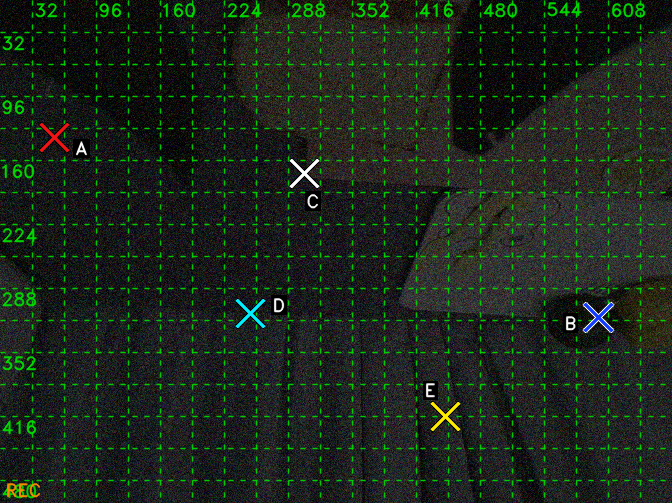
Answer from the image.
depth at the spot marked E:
0.706 meters.
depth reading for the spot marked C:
0.490 meters.
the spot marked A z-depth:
0.458 meters.
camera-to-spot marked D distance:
0.767 meters.
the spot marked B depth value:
0.655 meters.
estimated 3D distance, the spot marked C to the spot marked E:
0.405 meters.
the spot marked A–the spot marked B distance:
0.634 meters.
